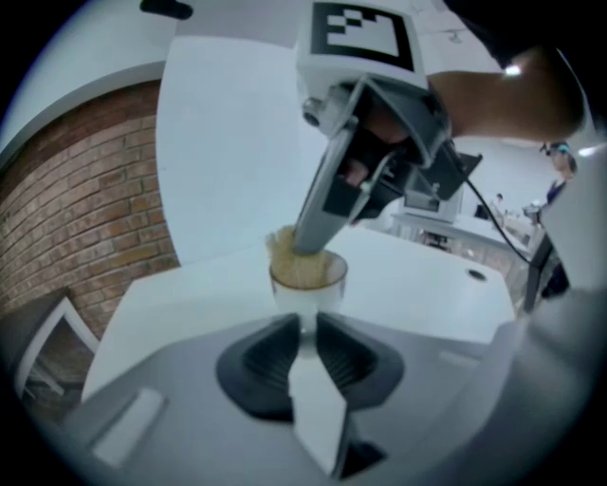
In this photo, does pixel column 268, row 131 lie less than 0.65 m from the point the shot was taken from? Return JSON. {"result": true}
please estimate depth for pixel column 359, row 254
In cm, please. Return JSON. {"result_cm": 36}
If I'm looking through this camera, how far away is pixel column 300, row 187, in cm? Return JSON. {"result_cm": 46}
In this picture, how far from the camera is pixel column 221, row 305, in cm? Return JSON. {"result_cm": 21}
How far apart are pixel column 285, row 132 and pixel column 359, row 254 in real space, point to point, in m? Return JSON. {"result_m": 0.42}
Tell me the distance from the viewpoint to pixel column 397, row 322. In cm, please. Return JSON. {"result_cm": 17}
